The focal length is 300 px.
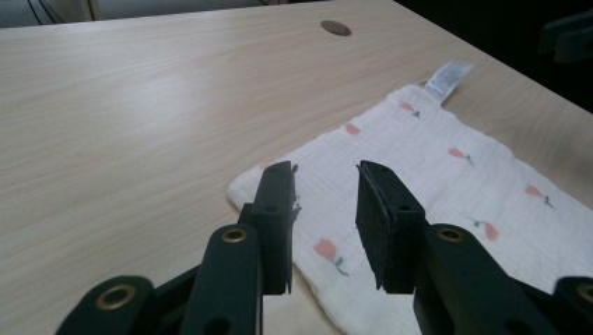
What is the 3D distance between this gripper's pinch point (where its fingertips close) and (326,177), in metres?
0.13

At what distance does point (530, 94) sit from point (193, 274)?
21.98 inches

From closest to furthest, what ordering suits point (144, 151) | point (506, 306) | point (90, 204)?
point (506, 306)
point (90, 204)
point (144, 151)

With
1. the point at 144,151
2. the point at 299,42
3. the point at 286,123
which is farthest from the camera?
the point at 299,42

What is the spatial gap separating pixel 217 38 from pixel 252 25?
64mm

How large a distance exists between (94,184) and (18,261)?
5.6 cm

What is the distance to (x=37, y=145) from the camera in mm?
206

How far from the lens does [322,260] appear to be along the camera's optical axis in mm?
198

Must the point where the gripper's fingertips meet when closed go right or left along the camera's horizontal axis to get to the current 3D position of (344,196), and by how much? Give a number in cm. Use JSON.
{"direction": "right", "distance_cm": 2.8}

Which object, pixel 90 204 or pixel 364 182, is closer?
pixel 364 182

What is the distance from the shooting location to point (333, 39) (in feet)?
1.39

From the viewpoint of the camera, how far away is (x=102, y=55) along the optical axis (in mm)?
286

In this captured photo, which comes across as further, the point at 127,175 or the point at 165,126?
the point at 165,126

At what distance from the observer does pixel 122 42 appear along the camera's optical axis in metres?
0.30

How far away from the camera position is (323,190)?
0.24 metres

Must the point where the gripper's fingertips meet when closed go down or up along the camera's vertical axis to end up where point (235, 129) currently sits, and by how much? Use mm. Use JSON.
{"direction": "up", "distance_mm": 41}

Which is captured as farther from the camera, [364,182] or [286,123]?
[286,123]

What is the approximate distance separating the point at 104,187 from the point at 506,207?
328 mm

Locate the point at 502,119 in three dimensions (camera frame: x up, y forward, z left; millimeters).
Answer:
(62, 384, -263)

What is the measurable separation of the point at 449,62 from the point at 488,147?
0.20 metres

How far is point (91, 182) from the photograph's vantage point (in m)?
0.20

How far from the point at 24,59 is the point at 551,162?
1.759 feet

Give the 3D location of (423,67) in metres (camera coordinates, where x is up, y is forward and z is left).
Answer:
(0.143, 0.431, -0.180)

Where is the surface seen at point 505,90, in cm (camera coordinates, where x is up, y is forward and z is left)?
(11.5, 44.6, -30.9)

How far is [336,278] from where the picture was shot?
0.630ft

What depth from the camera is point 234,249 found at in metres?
0.07

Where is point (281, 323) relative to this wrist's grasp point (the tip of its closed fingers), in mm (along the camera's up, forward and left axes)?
(-79, 54, 18)
